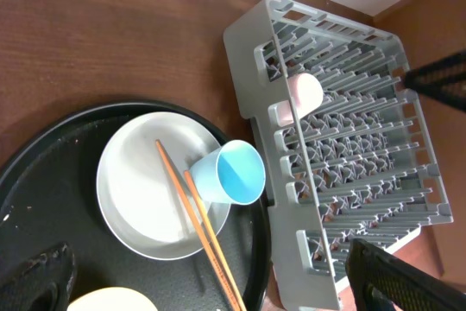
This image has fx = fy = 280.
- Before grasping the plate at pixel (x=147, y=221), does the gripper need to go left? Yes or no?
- Yes.
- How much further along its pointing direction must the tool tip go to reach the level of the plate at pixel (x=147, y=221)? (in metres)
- 0.206 metres in the pointing direction.
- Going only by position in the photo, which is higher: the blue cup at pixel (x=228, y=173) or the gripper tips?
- In the photo, the blue cup at pixel (x=228, y=173) appears higher than the gripper tips.
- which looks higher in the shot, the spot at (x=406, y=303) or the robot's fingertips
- In the shot, the robot's fingertips appear higher than the spot at (x=406, y=303).
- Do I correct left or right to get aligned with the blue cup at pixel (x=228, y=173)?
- Right, no doubt.
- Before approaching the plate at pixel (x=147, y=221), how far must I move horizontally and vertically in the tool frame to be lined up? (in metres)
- Go 0.080 metres left and 0.154 metres down.
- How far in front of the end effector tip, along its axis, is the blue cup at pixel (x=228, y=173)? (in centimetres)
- 25.3 centimetres in the pointing direction.
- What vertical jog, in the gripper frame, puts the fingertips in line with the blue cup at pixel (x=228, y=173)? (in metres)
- Go 0.112 metres down.
